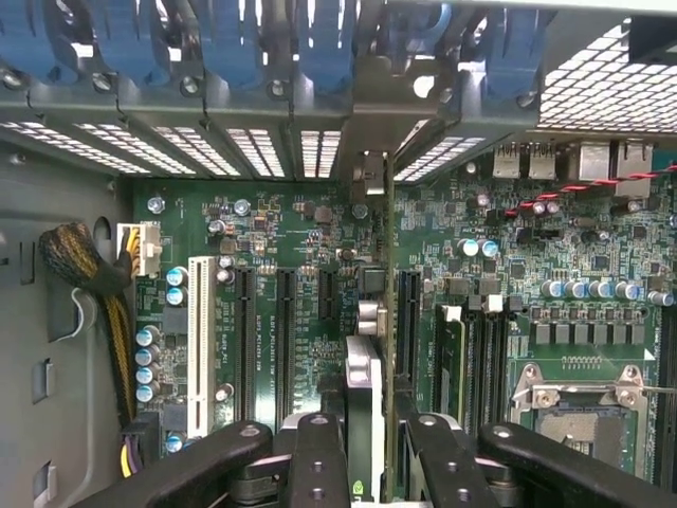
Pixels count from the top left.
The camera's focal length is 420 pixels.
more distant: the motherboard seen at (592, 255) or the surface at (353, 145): The motherboard seen at (592, 255).
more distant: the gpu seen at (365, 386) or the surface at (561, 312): The surface at (561, 312).
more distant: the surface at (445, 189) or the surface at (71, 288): The surface at (445, 189).
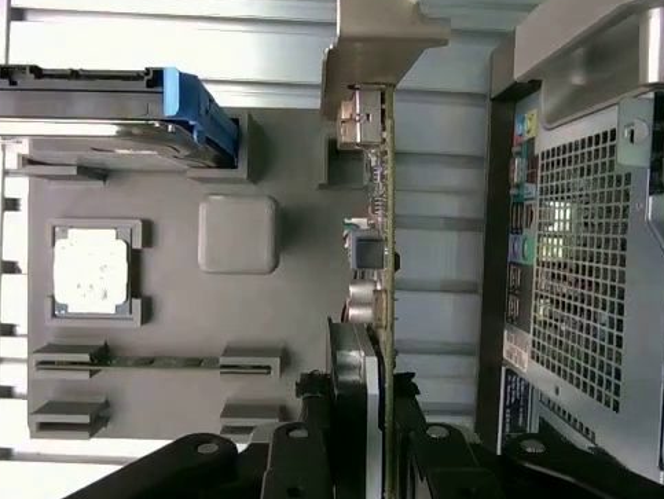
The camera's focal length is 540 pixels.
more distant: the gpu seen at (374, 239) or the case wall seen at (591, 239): The case wall.
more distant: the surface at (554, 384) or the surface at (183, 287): The surface at (183, 287).
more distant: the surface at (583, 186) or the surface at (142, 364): The surface at (142, 364).
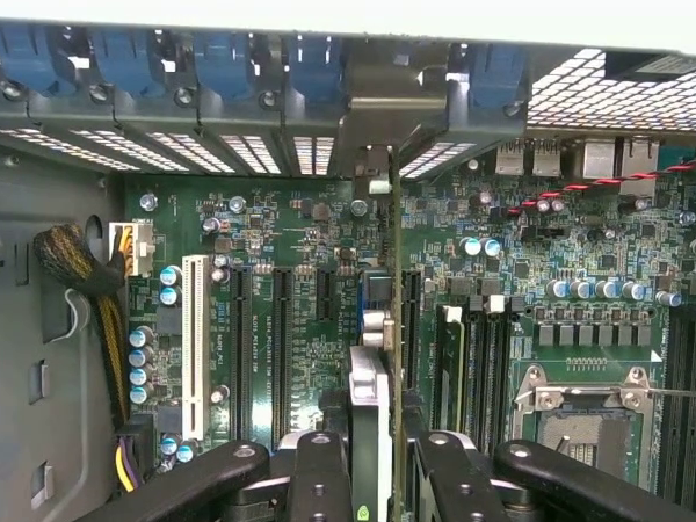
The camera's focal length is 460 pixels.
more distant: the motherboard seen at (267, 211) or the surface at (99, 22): The motherboard seen at (267, 211).
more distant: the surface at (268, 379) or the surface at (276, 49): The surface at (268, 379).
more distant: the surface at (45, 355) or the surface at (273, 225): The surface at (273, 225).
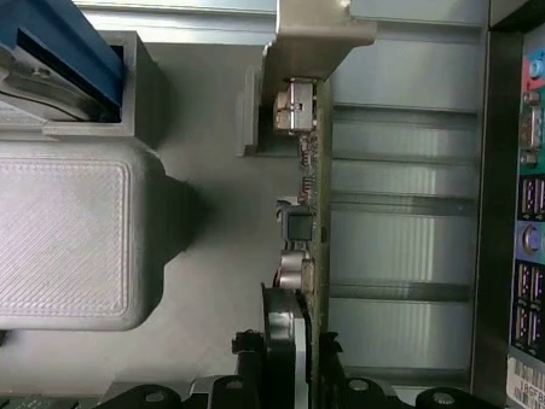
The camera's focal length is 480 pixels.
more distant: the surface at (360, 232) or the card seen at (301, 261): The surface at (360, 232).
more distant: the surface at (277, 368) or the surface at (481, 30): The surface at (481, 30).
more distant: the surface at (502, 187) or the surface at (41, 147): The surface at (502, 187).
